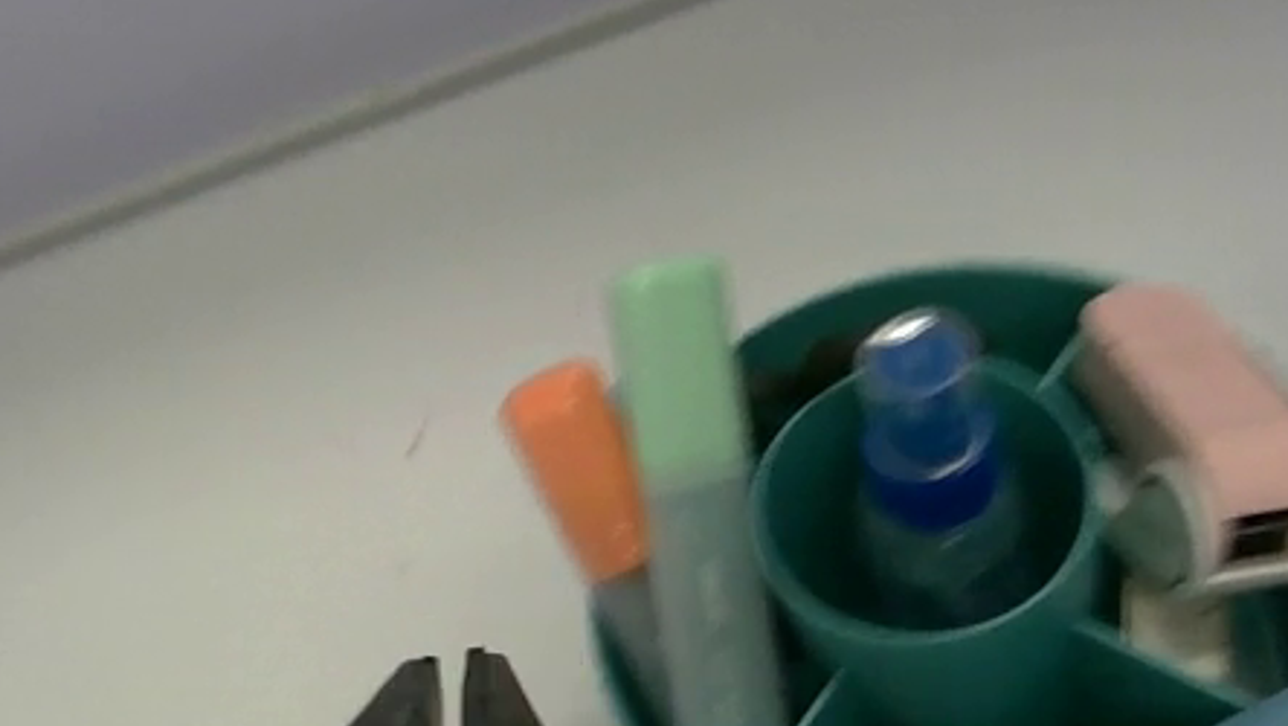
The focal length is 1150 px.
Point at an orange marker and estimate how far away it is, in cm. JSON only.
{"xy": [561, 422], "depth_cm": 24.0}
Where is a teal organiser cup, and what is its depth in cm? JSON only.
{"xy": [1013, 712], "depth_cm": 22.9}
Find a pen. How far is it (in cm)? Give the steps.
Pixel: (671, 320)
Edge pixels: (650, 539), (747, 524)
Size in the image = sqrt((747 - 650)**2 + (539 - 524)**2) = 98 px
Physical size ~ 2.0 cm
Distance from the camera = focal length * physical size / size in the image = 1150 * 2.0 / 98 = 23.5 cm
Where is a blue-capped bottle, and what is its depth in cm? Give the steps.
Pixel: (941, 509)
Edge pixels: (862, 483), (1002, 456)
Size in the image = sqrt((1002 - 862)**2 + (483 - 456)**2) = 143 px
Physical size ~ 2.4 cm
Distance from the camera = focal length * physical size / size in the image = 1150 * 2.4 / 143 = 19.3 cm
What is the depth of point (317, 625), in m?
0.411
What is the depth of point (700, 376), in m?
0.228
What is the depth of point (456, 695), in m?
0.129
